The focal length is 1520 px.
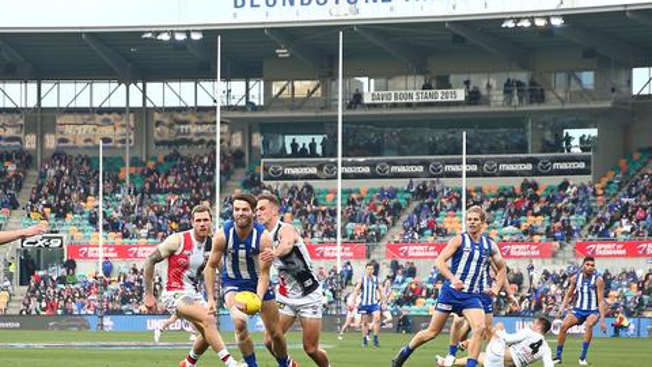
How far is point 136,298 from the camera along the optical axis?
213ft

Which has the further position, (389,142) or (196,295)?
(389,142)

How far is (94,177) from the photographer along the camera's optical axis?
78395 mm

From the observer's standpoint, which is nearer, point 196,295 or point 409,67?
point 196,295

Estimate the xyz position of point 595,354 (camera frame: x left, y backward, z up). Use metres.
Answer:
(-6.30, -35.61, -3.98)

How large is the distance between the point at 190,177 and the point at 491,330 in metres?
51.0

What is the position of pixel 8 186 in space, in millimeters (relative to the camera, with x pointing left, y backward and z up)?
(16316, -78640, -173)

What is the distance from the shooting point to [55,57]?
259ft

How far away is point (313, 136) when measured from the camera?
76.9 metres

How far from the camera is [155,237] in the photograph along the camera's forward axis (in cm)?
7157

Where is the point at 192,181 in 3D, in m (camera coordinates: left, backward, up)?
(6.75, -77.03, 0.10)

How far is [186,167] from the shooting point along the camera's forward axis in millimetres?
78584

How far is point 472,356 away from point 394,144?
54.1 m

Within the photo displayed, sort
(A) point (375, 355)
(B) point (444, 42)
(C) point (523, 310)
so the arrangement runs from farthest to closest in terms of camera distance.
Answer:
(B) point (444, 42)
(C) point (523, 310)
(A) point (375, 355)

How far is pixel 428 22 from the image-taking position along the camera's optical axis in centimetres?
6874

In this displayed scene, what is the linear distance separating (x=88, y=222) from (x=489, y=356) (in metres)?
49.4

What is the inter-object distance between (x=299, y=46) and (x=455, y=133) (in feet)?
28.7

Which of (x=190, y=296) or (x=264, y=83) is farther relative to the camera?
(x=264, y=83)

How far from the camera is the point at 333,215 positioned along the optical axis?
71.7m

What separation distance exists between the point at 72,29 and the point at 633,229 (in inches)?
1114

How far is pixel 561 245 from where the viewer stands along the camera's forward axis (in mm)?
63740

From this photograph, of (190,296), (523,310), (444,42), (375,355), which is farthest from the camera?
(444,42)

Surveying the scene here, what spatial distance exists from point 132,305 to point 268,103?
692 inches
